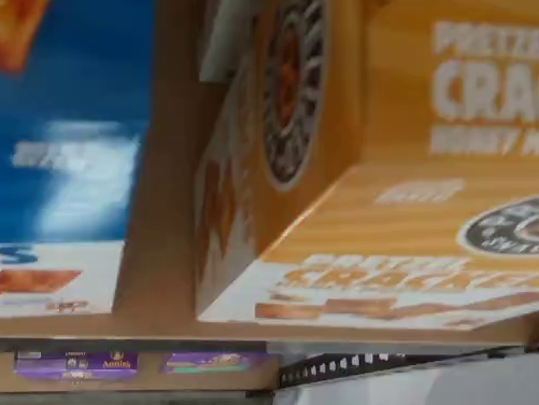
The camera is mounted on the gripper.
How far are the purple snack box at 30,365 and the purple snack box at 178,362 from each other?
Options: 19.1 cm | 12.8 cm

19.1 cm

